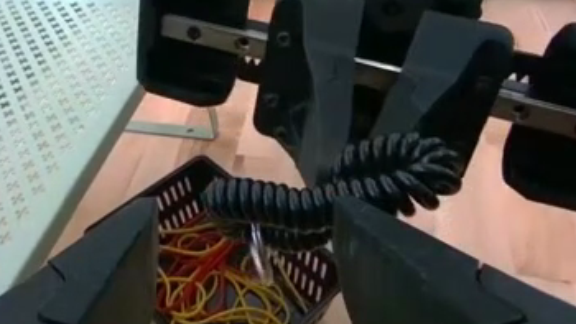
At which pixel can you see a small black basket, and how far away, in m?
(237, 300), 0.390 m

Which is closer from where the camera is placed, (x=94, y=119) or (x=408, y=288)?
(x=408, y=288)

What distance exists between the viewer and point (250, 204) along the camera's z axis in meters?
0.126

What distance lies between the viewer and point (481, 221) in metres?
0.445

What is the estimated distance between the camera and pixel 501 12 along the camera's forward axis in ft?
2.195

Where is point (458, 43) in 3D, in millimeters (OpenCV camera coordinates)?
(52, -37, 172)

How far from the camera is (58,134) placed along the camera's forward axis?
295mm

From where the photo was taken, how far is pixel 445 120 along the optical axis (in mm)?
178

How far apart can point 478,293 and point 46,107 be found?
0.300m

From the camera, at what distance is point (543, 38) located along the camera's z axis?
0.626 metres

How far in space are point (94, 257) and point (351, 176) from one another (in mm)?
76

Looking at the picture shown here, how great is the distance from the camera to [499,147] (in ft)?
1.651

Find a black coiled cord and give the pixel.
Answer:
(328,188)

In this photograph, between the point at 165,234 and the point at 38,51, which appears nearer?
the point at 38,51

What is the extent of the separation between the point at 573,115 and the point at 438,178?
0.271 ft

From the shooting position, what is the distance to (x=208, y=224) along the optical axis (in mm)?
431

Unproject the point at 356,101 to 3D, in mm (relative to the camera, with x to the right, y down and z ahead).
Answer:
(24, -23, 201)

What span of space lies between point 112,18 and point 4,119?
0.123 m
